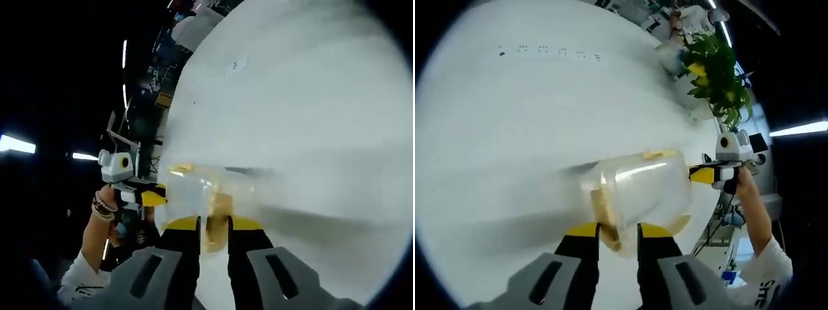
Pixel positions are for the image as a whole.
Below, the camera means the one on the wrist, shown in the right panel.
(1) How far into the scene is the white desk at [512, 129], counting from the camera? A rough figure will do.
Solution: 13cm, roughly.
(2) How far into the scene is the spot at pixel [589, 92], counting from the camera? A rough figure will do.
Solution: 21cm, roughly.
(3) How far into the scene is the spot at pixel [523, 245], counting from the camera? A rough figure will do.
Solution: 10cm, roughly.
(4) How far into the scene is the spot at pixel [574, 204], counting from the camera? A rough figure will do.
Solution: 16cm, roughly.
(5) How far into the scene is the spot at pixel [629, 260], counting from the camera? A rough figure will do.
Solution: 19cm, roughly.
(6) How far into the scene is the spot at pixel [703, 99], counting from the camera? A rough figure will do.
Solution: 39cm, roughly.
